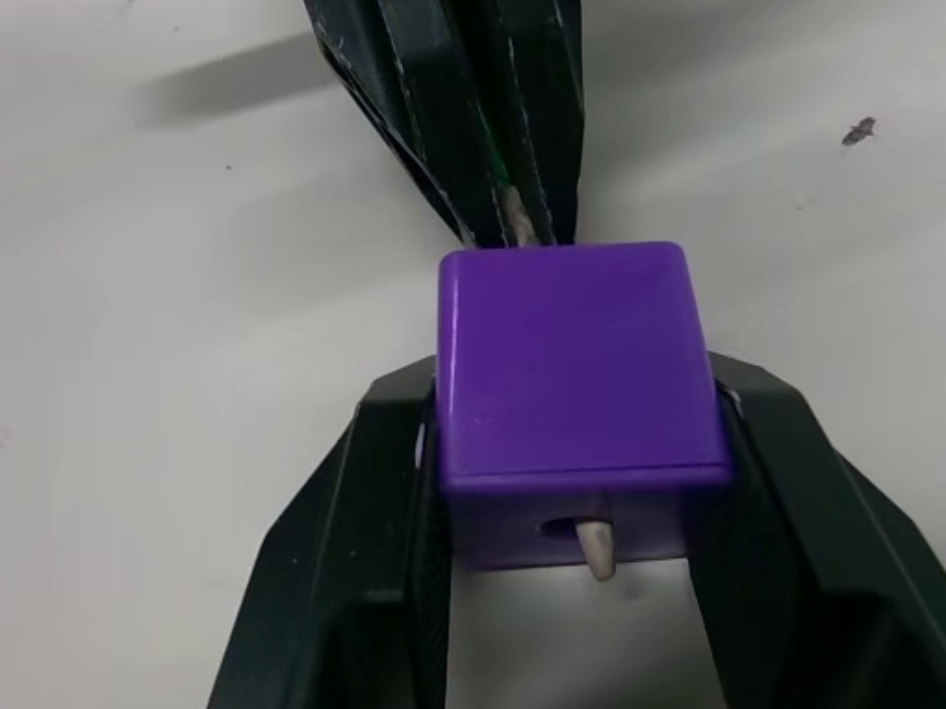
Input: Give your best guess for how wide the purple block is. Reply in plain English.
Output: Probably around 2.8 cm.
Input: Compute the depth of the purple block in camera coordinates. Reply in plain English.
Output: The purple block sits about 7.2 cm away.
